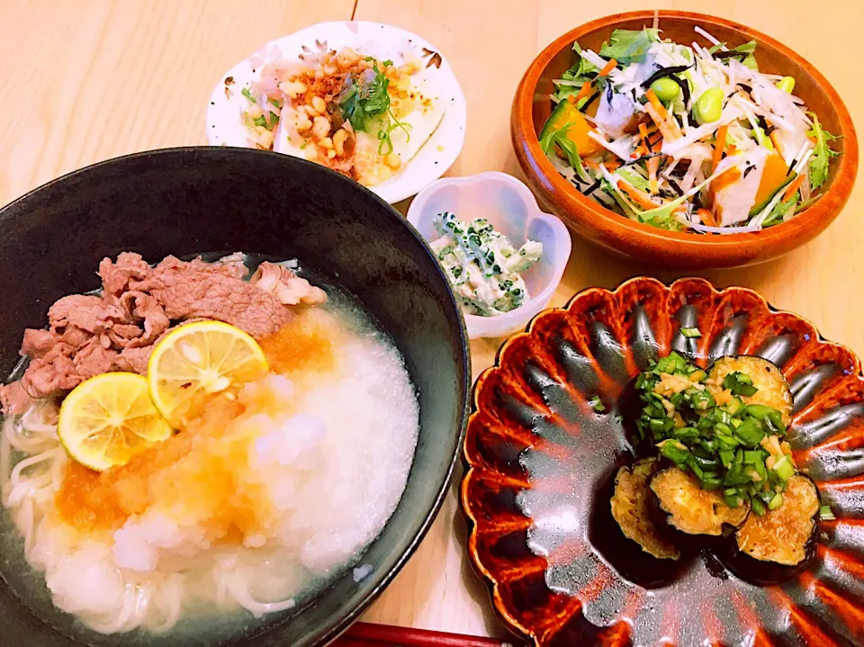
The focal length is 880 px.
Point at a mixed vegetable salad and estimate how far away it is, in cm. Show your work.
Location: (686, 135)
Edge pixels: (553, 100), (826, 170)
Apparent span = √((826 − 553)² + (170 − 100)²) = 282 px
Actual span ≈ 14.6 cm
Depth = focal length × actual span ÷ apparent span = 880 × 14.6 ÷ 282 = 45.6 cm
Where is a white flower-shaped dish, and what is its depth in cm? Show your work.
Location: (369, 46)
Edge pixels: (225, 73), (466, 114)
Apparent span = √((466 − 225)² + (114 − 73)²) = 244 px
Actual span ≈ 13.2 cm
Depth = focal length × actual span ÷ apparent span = 880 × 13.2 ÷ 244 = 47.6 cm
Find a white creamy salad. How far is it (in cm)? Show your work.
Location: (483, 265)
Edge pixels: (436, 218), (522, 303)
Apparent span = √((522 − 436)² + (303 − 218)²) = 121 px
Actual span ≈ 5.6 cm
Depth = focal length × actual span ÷ apparent span = 880 × 5.6 ÷ 121 = 40.7 cm
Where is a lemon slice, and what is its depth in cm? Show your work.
Location: (200, 366)
Edge pixels: (150, 392), (254, 339)
Apparent span = √((254 − 150)² + (392 − 339)²) = 117 px
Actual span ≈ 4.6 cm
Depth = focal length × actual span ÷ apparent span = 880 × 4.6 ÷ 117 = 34.6 cm
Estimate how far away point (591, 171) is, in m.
0.450
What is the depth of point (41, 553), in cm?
32.8
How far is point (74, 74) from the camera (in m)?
0.507
